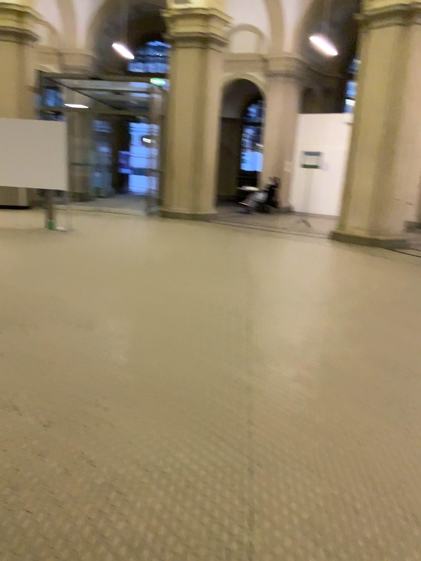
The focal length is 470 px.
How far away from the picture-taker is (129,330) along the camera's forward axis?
12.5 ft

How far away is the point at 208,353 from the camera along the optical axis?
345 cm

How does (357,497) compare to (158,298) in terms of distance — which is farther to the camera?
(158,298)

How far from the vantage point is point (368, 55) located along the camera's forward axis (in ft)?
10.2

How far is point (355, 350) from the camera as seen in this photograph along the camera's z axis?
11.9 ft

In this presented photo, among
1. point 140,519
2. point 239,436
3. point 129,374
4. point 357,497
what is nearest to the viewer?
point 140,519

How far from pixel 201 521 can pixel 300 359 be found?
1.78 meters

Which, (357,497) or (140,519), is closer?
(140,519)

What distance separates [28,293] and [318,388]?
2952 mm

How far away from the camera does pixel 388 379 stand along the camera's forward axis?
10.4 ft

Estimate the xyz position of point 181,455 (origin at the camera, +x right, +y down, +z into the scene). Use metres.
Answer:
(-0.13, 0.85, 2.19)

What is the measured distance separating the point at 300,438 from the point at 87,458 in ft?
3.47

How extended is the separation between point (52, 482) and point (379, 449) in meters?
1.56

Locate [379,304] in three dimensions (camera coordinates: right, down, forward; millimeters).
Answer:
(1784, 318, 4906)

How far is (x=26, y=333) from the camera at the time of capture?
359cm

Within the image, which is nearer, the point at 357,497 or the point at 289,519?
the point at 289,519

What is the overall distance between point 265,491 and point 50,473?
930 millimetres

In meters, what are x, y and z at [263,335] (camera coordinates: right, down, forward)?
(0.44, 0.51, 3.87)

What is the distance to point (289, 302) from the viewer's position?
480 cm

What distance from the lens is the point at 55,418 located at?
245 centimetres

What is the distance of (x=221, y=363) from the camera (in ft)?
10.7

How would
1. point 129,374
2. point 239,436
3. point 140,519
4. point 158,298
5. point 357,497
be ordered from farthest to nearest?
point 158,298 > point 129,374 > point 239,436 > point 357,497 > point 140,519

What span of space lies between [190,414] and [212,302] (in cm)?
217
